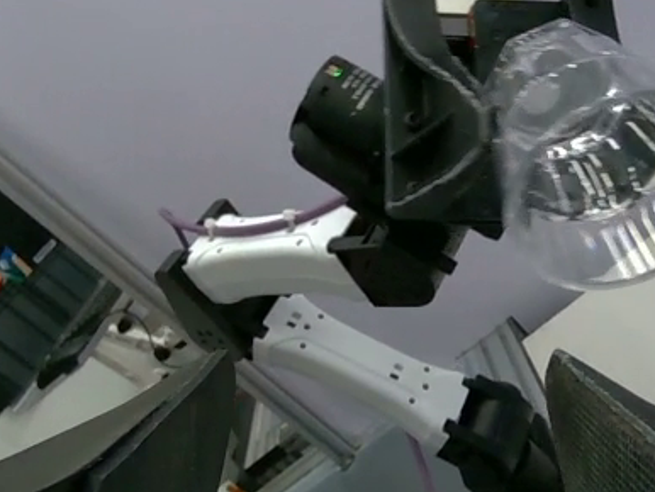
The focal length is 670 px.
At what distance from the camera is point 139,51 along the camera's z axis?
75.1 cm

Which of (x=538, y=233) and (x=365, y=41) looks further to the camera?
(x=365, y=41)

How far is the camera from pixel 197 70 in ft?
2.488

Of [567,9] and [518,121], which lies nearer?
[518,121]

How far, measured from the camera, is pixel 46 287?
3.780 m

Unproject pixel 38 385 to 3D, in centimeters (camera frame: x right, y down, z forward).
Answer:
(-45.3, 22.1, 108.7)

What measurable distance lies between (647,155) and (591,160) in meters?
0.013

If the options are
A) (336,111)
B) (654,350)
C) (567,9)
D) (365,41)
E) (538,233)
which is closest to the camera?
(538,233)

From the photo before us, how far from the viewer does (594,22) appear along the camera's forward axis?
0.266 m

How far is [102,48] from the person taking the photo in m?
0.750

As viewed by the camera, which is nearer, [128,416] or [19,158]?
[128,416]

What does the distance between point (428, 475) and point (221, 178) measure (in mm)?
427

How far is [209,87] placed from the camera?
2.515 ft

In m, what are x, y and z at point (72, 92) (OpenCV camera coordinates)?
(-0.281, -0.170, 0.771)

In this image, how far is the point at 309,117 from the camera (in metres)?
0.359

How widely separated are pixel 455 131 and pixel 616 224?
0.074m

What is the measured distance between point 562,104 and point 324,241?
0.298 m

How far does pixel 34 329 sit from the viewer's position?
358.8 cm

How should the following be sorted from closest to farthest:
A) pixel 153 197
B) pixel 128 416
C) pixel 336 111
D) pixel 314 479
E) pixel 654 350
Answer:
1. pixel 128 416
2. pixel 336 111
3. pixel 654 350
4. pixel 153 197
5. pixel 314 479

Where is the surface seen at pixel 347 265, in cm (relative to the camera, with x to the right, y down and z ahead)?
(1.4, 1.3, 44.2)

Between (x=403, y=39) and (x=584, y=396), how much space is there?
16.8 cm

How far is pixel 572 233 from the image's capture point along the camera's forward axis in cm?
16.7
